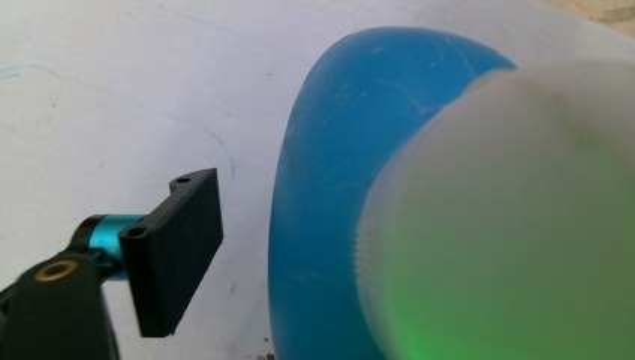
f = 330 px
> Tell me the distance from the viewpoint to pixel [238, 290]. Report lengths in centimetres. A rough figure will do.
19 cm
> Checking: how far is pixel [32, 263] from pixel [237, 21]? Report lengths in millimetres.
199 mm
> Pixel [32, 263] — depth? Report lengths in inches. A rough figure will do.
7 in
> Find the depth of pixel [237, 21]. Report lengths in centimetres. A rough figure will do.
23 cm
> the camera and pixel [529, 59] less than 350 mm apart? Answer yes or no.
yes
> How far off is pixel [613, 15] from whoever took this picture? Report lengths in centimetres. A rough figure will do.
27 cm
